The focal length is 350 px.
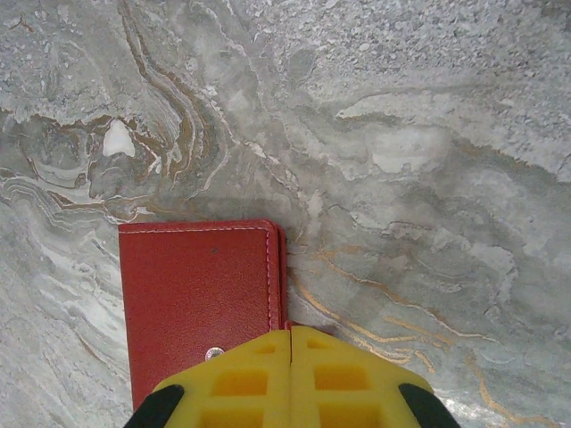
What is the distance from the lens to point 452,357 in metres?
0.114

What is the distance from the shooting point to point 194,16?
145mm

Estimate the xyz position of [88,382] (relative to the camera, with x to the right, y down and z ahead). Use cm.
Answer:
(-10.8, 9.2, 18.8)

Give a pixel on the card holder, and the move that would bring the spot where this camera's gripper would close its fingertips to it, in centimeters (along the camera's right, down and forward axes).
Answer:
(196, 303), offset (-3.7, 0.0, 4.4)

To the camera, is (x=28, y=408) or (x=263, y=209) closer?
(x=263, y=209)

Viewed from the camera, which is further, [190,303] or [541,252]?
[190,303]

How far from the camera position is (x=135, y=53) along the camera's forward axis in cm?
16.0

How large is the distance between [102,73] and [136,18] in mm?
32

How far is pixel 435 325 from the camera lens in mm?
115

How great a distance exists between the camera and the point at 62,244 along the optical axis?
0.190 metres

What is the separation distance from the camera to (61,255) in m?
0.191

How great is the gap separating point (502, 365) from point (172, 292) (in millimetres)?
120

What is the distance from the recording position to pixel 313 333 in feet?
0.283

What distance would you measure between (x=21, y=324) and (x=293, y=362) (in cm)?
21.6

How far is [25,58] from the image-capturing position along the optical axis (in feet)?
0.630

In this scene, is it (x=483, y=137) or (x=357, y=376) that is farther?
(x=483, y=137)

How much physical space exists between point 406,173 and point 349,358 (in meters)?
0.067

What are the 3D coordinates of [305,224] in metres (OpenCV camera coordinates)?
(0.007, 0.004, 0.132)
